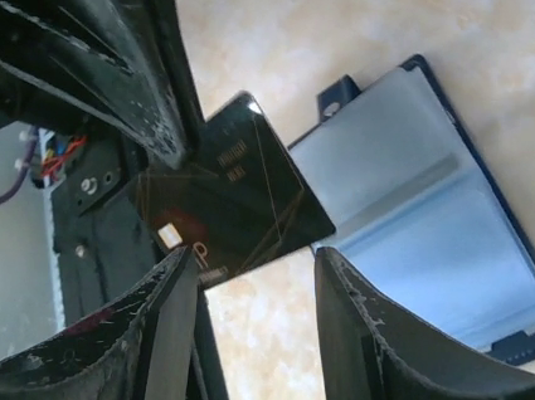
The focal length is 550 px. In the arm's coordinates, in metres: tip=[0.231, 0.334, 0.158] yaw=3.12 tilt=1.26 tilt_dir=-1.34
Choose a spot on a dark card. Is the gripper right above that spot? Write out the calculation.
Dark card: at (234, 206)
Spot straight below the gripper: (435, 300)
Error right in the picture ≈ -0.026 m
Error up in the picture ≈ 0.023 m
Picture right, in the arm's axes = (cos(yaw), sin(yaw)) = (cos(3.12), sin(3.12)) = (-1.000, 0.022)
Picture up, in the arm's axes = (-sin(yaw), cos(yaw)) = (-0.022, -1.000)
Move = error right × picture right + error up × picture up = -0.026 × (-1.000, 0.022) + 0.023 × (-0.022, -1.000) = (0.025, -0.024) m
Target = tip + move = (0.231, 0.334) + (0.025, -0.024) = (0.256, 0.310) m
Distance to move = √(0.025² + (-0.024)²) = 0.035 m
Lined up (within 0.02 m)? 0.035 ≥ 0.02, so no
